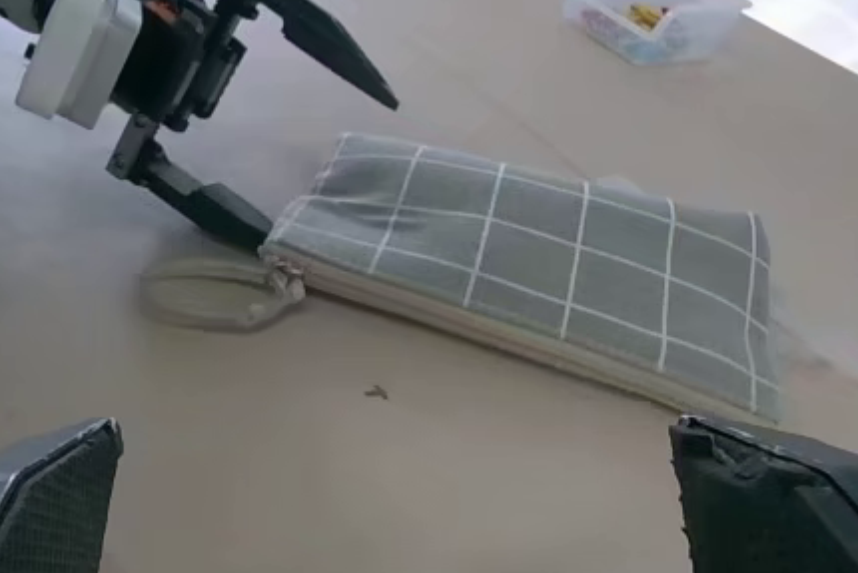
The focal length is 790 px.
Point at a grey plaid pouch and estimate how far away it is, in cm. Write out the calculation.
Pixel: (631, 290)
Endpoints: (280, 219), (768, 323)
Apparent span = sqrt((768 - 280)^2 + (323 - 219)^2) = 499 px
Actual span: about 21.6 cm
Depth = focal length * actual span / apparent span = 790 * 21.6 / 499 = 34.2 cm
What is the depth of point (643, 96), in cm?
55.3
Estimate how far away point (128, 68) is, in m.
0.317
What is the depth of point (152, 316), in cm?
30.6
